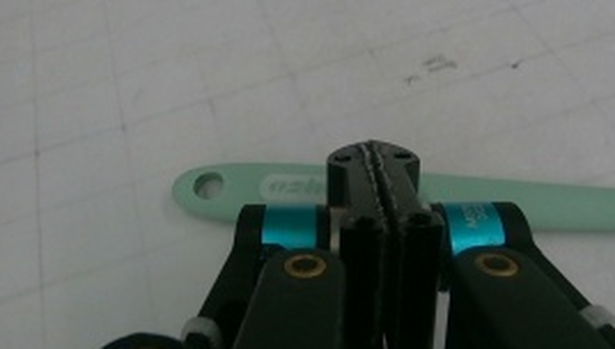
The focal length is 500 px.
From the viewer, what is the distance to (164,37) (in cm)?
15.4

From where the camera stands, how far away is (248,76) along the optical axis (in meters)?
0.142

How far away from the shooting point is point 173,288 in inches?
4.36

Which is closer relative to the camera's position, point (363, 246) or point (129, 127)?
point (363, 246)

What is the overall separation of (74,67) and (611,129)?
15.0 cm

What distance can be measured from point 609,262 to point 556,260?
0.036ft

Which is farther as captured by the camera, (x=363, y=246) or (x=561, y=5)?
(x=561, y=5)

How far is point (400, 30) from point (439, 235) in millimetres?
89

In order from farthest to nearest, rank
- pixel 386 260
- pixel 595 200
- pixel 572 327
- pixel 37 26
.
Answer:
pixel 37 26 > pixel 595 200 > pixel 386 260 > pixel 572 327

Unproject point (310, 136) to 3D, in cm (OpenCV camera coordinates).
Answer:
(0.1, -1.0, 12.9)

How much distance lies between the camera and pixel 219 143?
13.1cm

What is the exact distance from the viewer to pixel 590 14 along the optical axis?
14.4 centimetres

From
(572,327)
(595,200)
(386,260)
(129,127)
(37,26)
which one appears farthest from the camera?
(37,26)

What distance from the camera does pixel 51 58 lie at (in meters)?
0.153

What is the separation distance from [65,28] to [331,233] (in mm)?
126

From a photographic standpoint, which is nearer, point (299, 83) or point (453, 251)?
point (453, 251)

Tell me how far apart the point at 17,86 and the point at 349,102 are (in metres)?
0.098

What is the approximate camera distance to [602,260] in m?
0.105

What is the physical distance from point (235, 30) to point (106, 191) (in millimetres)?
62

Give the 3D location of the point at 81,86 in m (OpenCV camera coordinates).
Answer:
(-0.066, -0.026, 0.146)

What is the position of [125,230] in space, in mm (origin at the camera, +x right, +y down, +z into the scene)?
(-43, 13, 119)

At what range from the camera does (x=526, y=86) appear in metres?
0.132

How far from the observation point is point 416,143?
0.410ft
